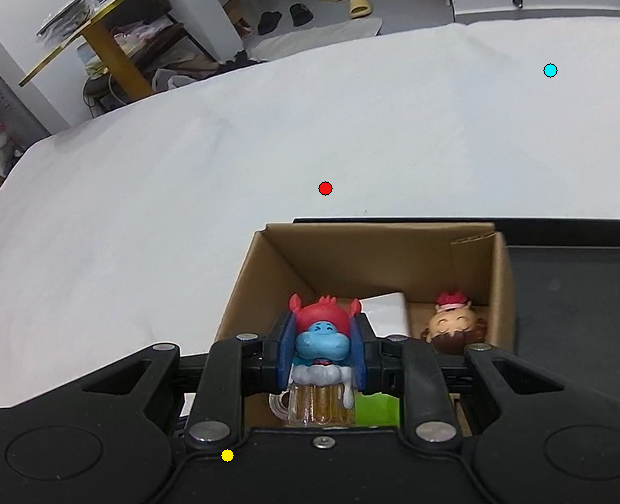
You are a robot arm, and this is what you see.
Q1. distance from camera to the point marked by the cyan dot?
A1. 12.9 in.

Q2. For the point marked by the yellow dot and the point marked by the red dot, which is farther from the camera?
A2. The point marked by the red dot.

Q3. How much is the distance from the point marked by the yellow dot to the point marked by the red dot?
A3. 12.9 in.

